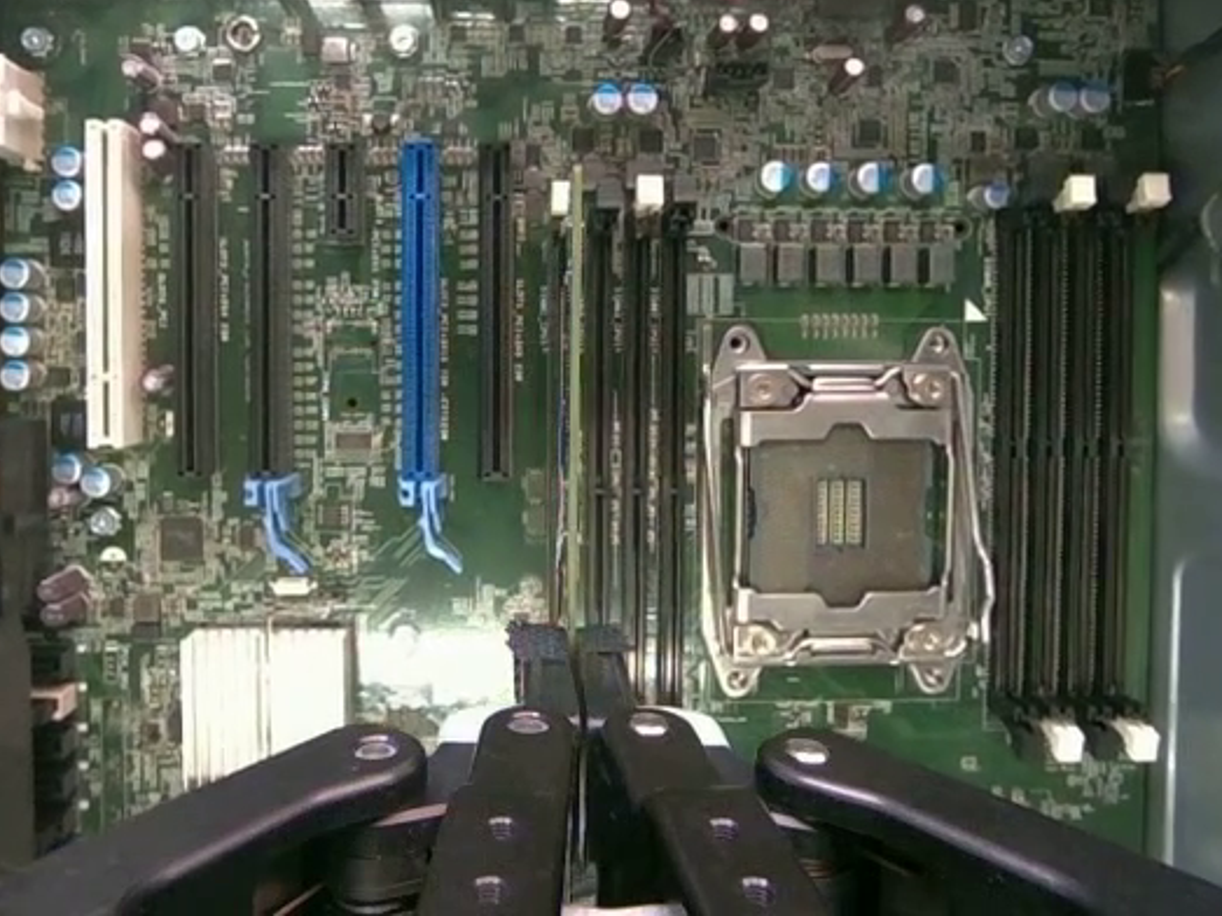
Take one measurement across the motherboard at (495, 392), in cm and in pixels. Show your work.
True size ≈ 31.9 cm
Edge pixels: (12, 396), (1153, 388)
Size in pixels = √((1153 - 12)² + (396 - 388)²) = 1141 px
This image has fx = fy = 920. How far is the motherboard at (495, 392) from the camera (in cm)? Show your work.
Distance from the camera = focal length · true size / size in pixels = 920 · 31.9 / 1141 = 25.7 cm
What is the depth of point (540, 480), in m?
0.255
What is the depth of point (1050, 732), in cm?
24.5
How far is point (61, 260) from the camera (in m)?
0.250
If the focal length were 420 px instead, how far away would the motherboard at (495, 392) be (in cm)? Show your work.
Distance from the camera = focal length · true size / size in pixels = 420 · 31.9 / 1141 = 11.7 cm
